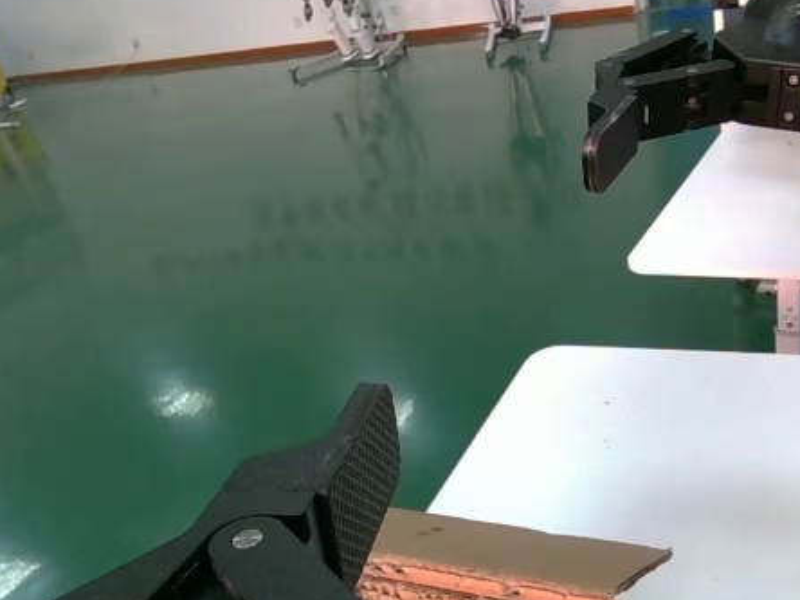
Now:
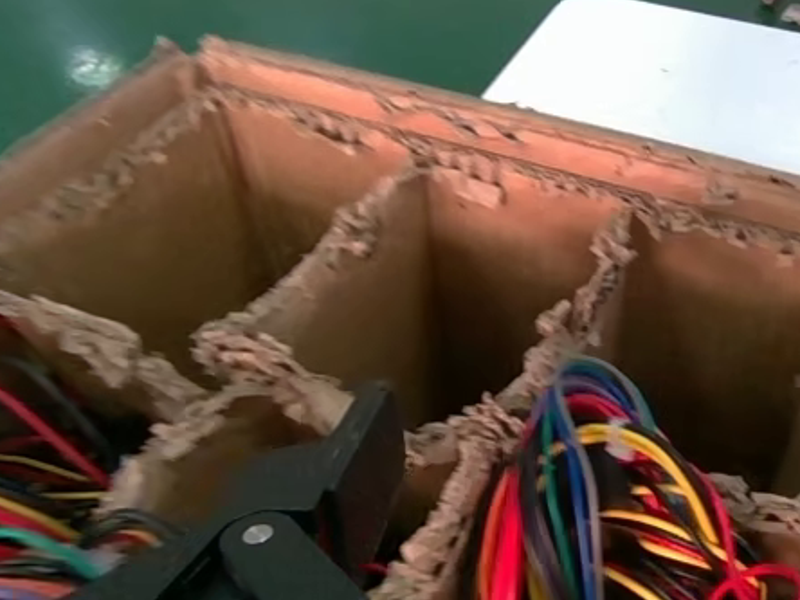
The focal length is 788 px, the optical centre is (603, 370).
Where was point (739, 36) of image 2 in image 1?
[672, 364]
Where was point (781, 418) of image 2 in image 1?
out of view
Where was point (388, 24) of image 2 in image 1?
[426, 353]
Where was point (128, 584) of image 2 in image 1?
on the gripper
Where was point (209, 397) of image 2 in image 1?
out of view
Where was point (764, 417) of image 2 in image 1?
out of view
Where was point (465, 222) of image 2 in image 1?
out of view
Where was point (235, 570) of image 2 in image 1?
on the gripper
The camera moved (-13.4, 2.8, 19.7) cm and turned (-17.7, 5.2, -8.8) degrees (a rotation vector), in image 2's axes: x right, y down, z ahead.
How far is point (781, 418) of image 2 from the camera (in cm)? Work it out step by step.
Match in image 1: out of view, so can't triangulate
Estimated depth ≈ 28.5 cm
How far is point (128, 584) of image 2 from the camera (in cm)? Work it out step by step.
Match in image 1: it moves with the camera, so can't triangulate
Estimated depth ≈ 10.0 cm
